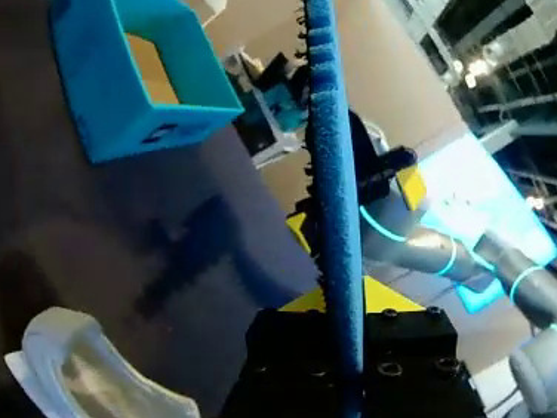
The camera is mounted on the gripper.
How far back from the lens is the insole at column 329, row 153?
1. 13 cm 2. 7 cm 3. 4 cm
2. 7 cm
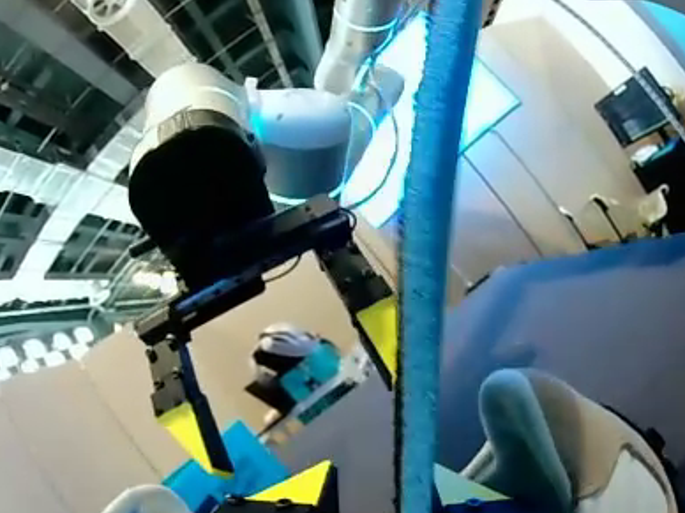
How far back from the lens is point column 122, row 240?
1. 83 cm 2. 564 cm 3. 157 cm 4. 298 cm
2. 564 cm
